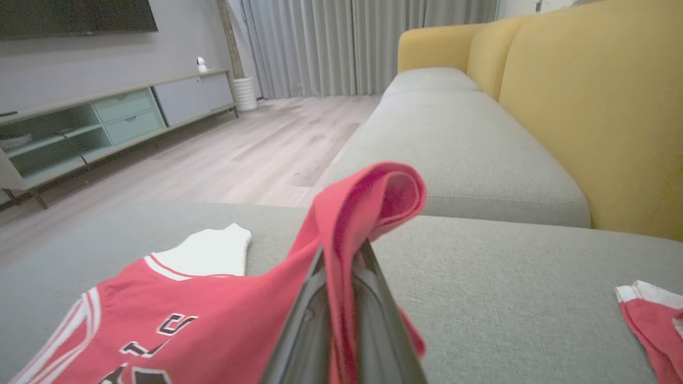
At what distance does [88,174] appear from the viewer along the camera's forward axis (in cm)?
182.1

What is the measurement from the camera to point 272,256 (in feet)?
1.11

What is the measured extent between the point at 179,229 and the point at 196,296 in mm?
213

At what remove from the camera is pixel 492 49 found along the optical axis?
4.591 feet

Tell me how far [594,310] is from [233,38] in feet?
12.11

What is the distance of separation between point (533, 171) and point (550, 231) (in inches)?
9.12

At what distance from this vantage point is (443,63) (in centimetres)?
228.3

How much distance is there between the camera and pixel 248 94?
3124mm

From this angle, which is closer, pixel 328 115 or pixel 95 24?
pixel 95 24

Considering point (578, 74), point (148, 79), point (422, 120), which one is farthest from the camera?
point (148, 79)

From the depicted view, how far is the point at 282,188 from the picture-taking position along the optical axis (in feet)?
4.44

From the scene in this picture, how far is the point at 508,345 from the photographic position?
0.22 metres

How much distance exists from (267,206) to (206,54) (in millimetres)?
3078

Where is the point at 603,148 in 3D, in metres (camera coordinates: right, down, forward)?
(0.507, -0.125, 0.489)

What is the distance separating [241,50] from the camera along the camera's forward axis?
10.880 feet

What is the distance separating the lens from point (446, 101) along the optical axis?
107.2 centimetres

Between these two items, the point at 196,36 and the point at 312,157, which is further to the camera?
the point at 196,36

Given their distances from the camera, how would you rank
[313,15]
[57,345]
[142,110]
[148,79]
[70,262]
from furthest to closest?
1. [313,15]
2. [148,79]
3. [142,110]
4. [70,262]
5. [57,345]

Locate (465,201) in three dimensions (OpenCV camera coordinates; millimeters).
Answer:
(240, -22, 510)

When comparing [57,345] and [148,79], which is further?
[148,79]

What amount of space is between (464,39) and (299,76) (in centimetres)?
218.8

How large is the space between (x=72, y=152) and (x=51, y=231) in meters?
0.64

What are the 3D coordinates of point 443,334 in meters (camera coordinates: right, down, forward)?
(0.089, 0.107, 0.229)
